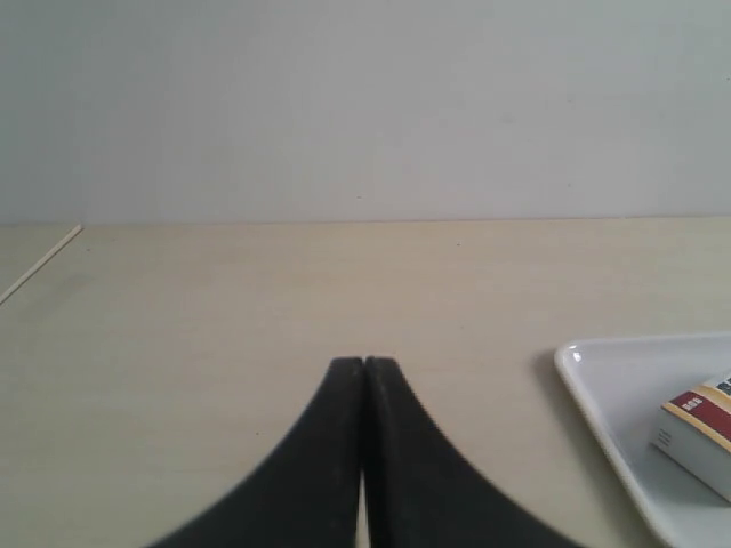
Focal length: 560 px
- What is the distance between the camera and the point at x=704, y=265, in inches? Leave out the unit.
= 22.5
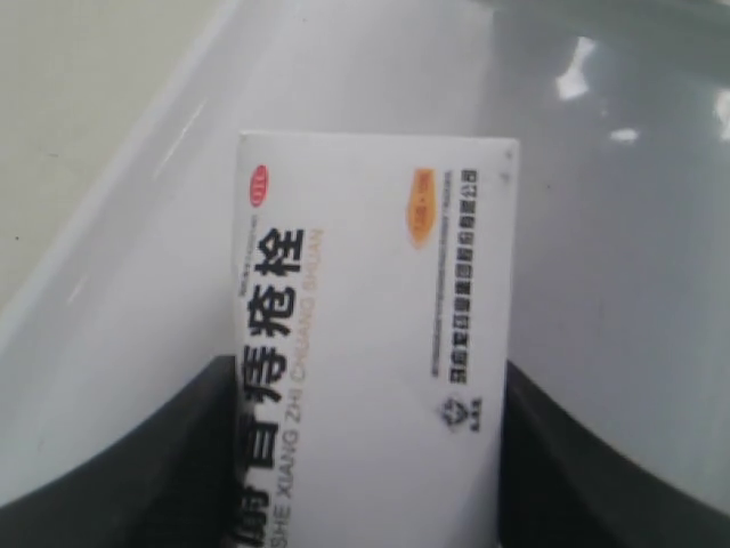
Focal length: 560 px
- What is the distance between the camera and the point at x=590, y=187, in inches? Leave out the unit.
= 6.3
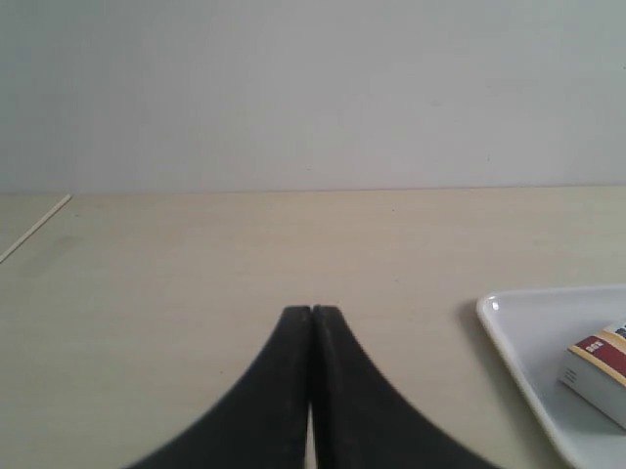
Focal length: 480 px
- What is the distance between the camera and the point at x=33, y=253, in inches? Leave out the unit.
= 21.5
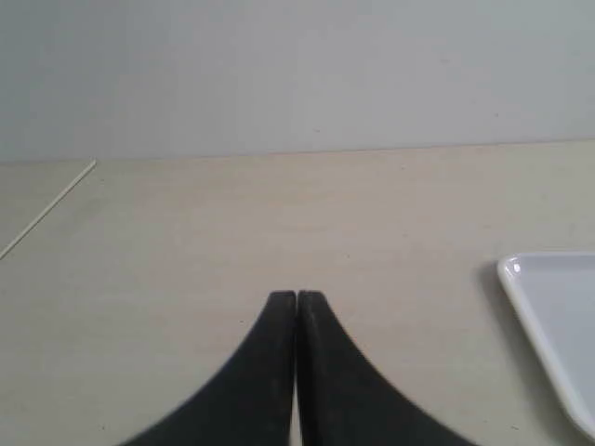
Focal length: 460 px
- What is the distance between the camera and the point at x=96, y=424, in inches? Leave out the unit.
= 12.2
